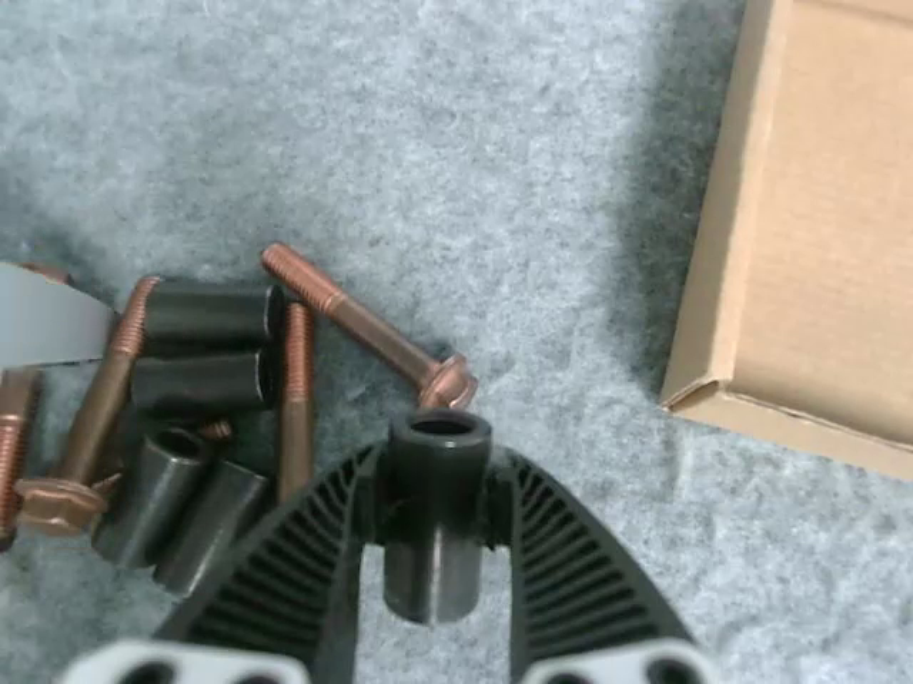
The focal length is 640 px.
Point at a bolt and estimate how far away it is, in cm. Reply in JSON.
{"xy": [445, 384], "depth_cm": 16.8}
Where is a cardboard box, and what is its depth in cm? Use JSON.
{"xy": [793, 345], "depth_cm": 18.3}
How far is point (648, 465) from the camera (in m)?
0.18
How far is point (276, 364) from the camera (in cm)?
18.1
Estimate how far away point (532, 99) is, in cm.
20.7
